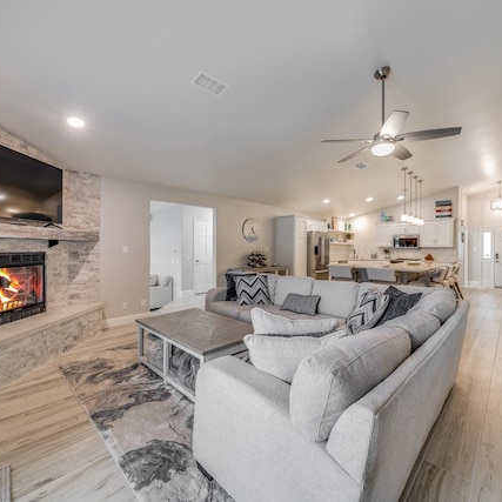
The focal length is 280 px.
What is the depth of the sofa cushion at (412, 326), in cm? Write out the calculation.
Edge pixels: (388, 320), (417, 349)
Physical size: about 25.1 cm
Size in the image = sqrt((417 - 388)^2 + (349 - 320)^2) = 41 px
Depth = focal length * physical size / size in the image = 280 * 25.1 / 41 = 171.4 cm
